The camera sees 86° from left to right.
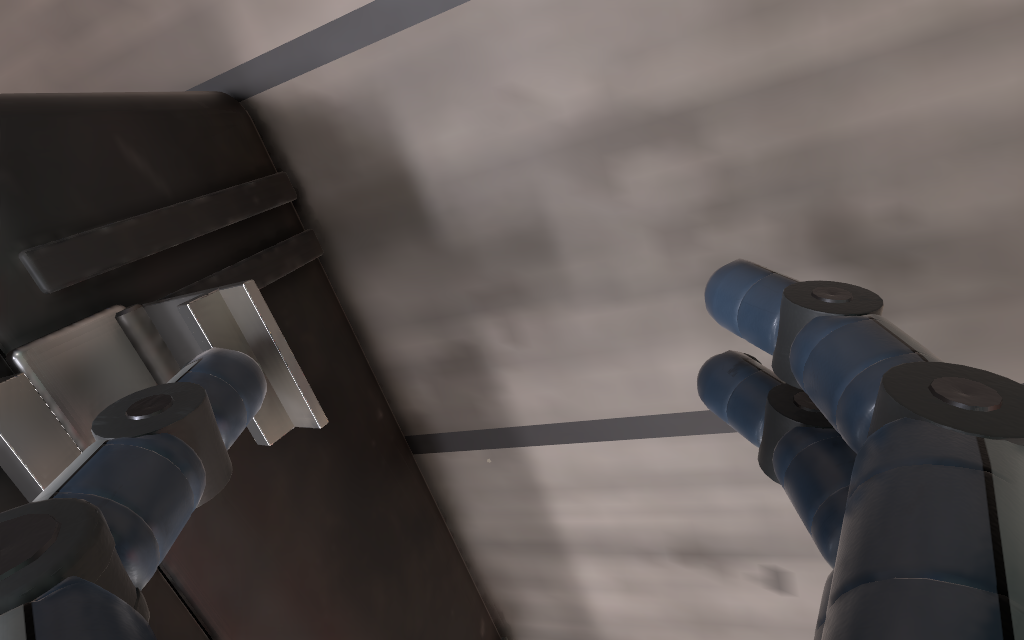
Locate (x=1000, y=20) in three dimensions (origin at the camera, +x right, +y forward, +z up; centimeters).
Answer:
(12.9, 14.6, 7.9)

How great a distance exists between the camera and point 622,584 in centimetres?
27.9

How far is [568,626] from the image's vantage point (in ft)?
1.006

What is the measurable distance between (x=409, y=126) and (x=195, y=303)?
0.113 meters

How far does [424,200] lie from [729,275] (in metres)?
0.136

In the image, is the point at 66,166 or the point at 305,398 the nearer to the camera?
the point at 305,398

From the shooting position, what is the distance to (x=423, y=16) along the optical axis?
19.0cm

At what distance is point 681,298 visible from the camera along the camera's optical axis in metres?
0.205

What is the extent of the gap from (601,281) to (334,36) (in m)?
0.134

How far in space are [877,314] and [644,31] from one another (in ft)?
0.394

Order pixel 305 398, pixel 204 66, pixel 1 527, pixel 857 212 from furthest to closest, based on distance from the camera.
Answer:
pixel 204 66 → pixel 857 212 → pixel 305 398 → pixel 1 527

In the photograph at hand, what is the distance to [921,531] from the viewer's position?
0.165 ft

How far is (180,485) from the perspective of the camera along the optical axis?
0.091 m

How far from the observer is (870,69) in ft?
0.521

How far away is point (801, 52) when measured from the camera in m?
0.162

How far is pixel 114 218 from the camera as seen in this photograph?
0.165 m

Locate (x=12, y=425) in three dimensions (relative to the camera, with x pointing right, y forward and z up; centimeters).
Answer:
(-11.4, 12.5, -2.4)

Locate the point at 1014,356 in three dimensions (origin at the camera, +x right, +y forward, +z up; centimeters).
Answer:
(16.4, 18.0, -1.2)

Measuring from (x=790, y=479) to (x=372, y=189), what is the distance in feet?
0.605

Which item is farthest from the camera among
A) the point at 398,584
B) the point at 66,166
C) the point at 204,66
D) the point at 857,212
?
the point at 398,584

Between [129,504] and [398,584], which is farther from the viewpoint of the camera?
[398,584]

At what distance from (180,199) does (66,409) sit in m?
0.080
